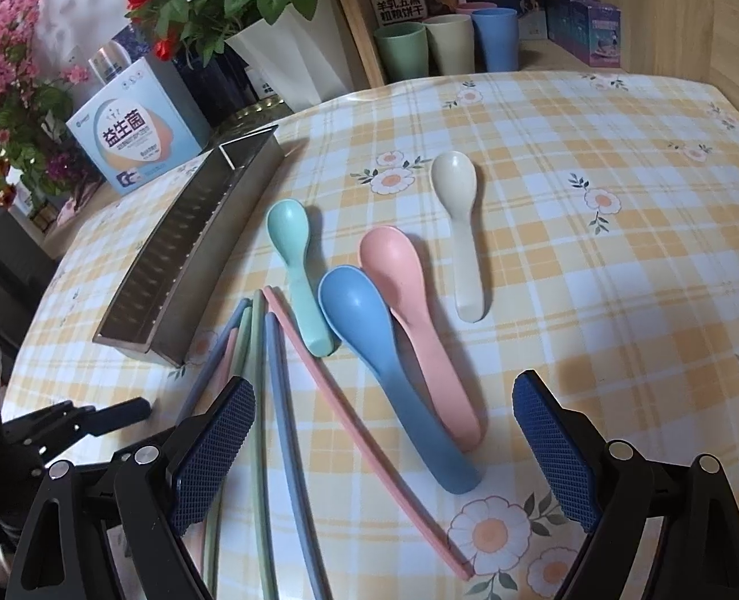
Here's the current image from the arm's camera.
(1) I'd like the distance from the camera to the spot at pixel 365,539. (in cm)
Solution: Roughly 14.4cm.
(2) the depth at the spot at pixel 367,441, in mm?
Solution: It's roughly 175mm from the lens.
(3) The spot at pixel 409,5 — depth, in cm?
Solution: Its depth is about 43.8cm.
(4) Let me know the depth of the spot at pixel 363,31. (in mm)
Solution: Looks like 330mm.
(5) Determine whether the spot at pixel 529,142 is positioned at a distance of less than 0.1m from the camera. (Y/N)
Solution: N
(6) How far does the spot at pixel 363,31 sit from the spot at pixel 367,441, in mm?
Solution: 422mm or so.
